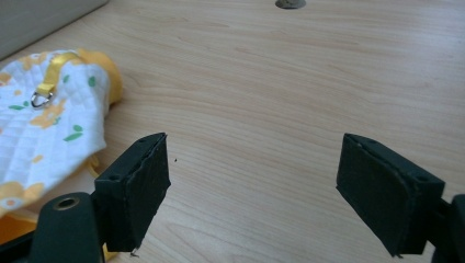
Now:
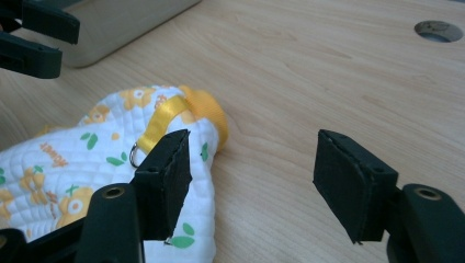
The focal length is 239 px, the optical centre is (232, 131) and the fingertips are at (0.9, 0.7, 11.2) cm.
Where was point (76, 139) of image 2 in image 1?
out of view
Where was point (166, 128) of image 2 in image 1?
[59, 73]
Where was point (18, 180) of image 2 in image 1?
out of view
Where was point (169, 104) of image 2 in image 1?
[61, 57]
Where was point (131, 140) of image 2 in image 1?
[31, 91]
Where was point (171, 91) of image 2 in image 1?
[66, 50]
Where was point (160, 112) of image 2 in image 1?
[54, 63]
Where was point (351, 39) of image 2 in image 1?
[229, 15]
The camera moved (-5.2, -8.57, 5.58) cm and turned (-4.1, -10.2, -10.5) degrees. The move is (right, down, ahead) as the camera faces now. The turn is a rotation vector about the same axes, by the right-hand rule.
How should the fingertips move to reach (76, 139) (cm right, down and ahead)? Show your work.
Same point in image 1: out of view, so can't triangulate
Depth ≈ 18.0 cm
Right of the camera = (x - centre x) * depth / focal length = (76 - 232) * 18.0 / 239 = -11.7 cm
Down from the camera = (y - centre y) * depth / focal length = (139 - 131) * 18.0 / 239 = 0.6 cm
Offset = (right, down, depth) - fingertips = (-11.7, 0.6, 18.0) - (0.9, 0.7, 11.2) = (-12.6, -0.1, 6.8) cm
If I closed now, would that point be between the fingertips? no
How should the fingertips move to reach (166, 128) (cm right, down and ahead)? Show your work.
Same point in image 1: (59, 73)
Lens distortion: small
Corrected for the turn = (59, 73) rotated by (4.1, 10.2, 10.5) degrees = (127, 37)
Parallax in y = 37 - 128 = -91 px
Pixels from centre = 37 - 131 = -94 px
Depth = (focal length * move down - pixels from centre * move ahead) / parallax = (239 * (-8.57) - (-94) * 5.58) / (-91) = (-2048.23 - (-524.52)) / (-91) = -1523.71 / (-91) = 16.7 cm
Right of the camera = (x - centre x) * depth / focal length = (166 - 232) * 16.7 / 239 = -4.6 cm
Down from the camera = (y - centre y) * depth / focal length = (128 - 131) * 16.7 / 239 = -0.2 cm
Offset = (right, down, depth) - fingertips = (-4.6, -0.2, 16.7) - (0.9, 0.7, 11.2) = (-5.5, -0.9, 5.5) cm
If I closed now, would that point be between the fingertips? no
